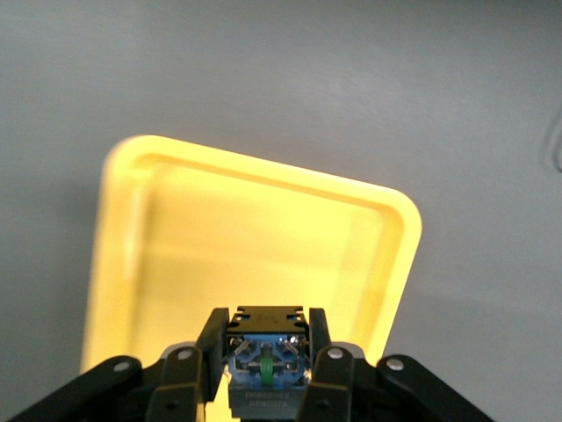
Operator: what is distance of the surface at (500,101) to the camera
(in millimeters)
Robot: 294 mm, roughly.
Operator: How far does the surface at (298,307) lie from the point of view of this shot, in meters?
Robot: 0.167 m or so.
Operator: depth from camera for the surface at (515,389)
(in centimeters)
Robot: The surface at (515,389) sits about 35.5 cm away.
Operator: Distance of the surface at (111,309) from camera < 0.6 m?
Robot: Yes.
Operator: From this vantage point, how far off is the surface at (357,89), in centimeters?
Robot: 29.0 cm or so.
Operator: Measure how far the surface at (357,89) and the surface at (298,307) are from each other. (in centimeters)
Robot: I'd say 20.3 cm.
